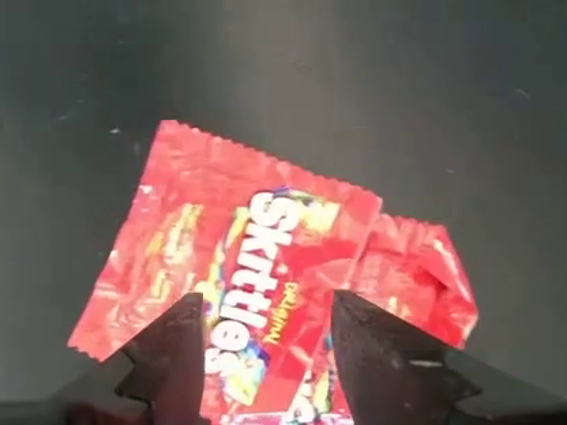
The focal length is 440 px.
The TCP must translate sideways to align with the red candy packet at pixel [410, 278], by 4.6 cm to the right.
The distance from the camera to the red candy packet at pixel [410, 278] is 13.2 cm.
